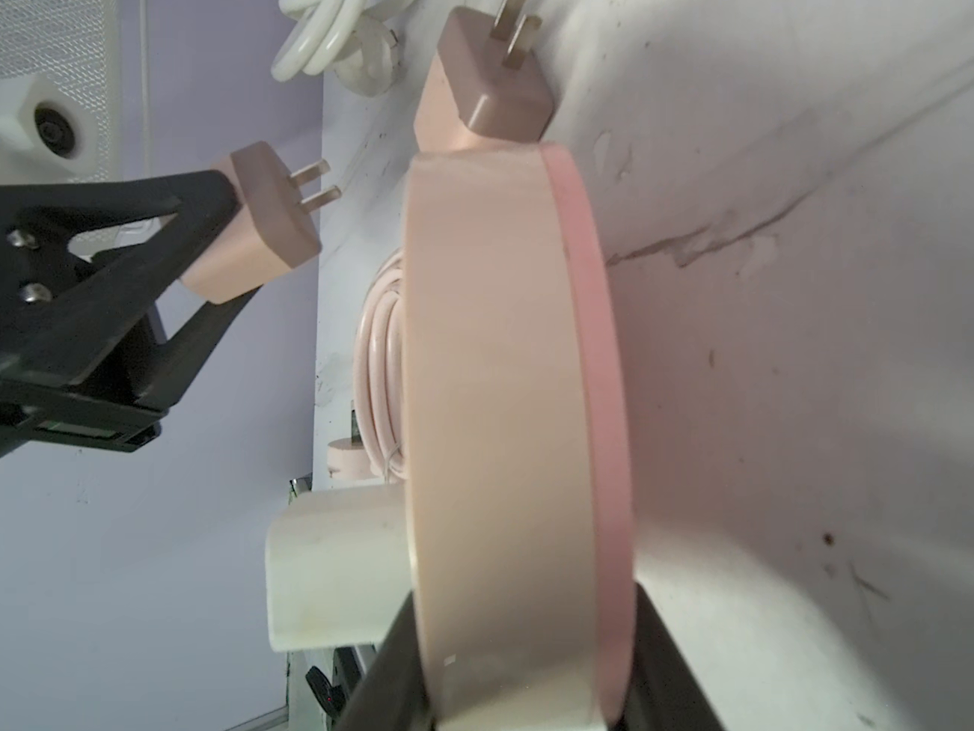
Up or down, going by the wrist camera, to point the end effector at the round socket at (512, 392)?
A) down
B) up
B
